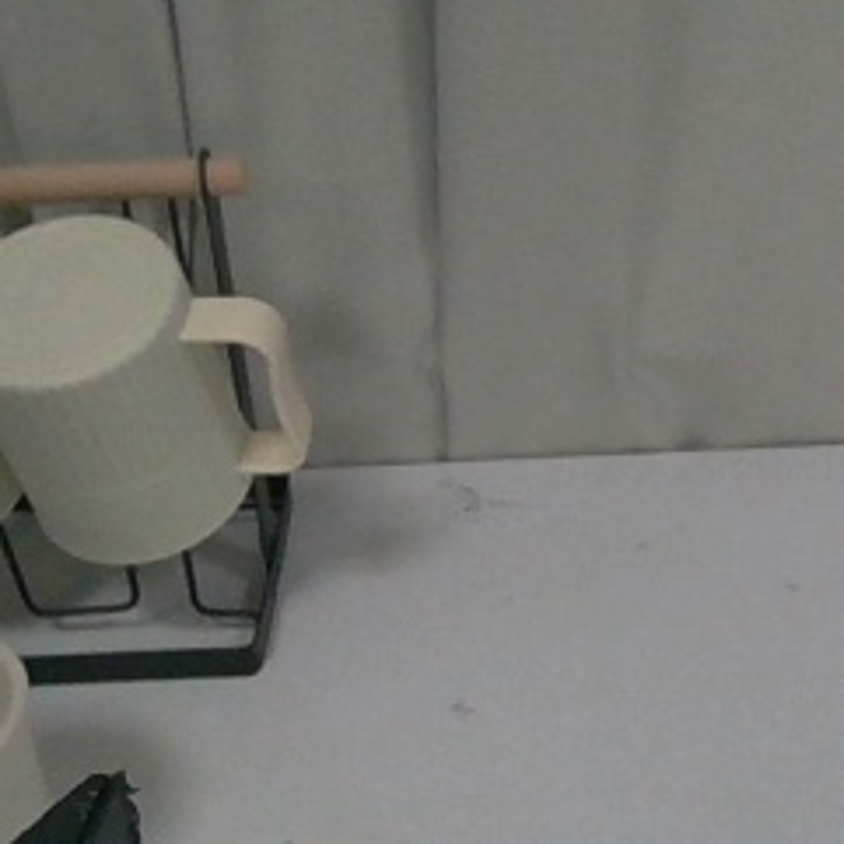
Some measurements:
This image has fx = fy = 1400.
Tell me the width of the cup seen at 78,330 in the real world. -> 96 millimeters
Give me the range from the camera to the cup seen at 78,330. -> 430 millimeters
